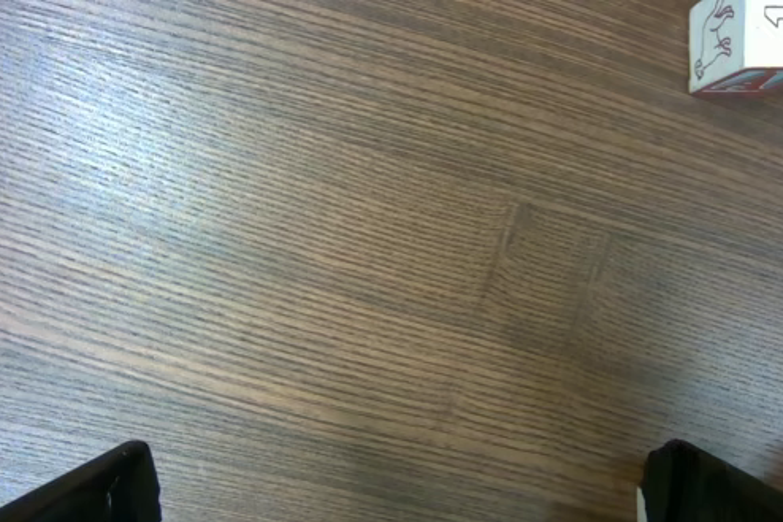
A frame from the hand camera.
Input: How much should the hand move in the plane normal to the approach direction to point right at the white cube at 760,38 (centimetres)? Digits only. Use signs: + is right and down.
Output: [11.0, -7.2]
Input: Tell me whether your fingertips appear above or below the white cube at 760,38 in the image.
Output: below
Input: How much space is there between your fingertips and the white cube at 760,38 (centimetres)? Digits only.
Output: 17.0
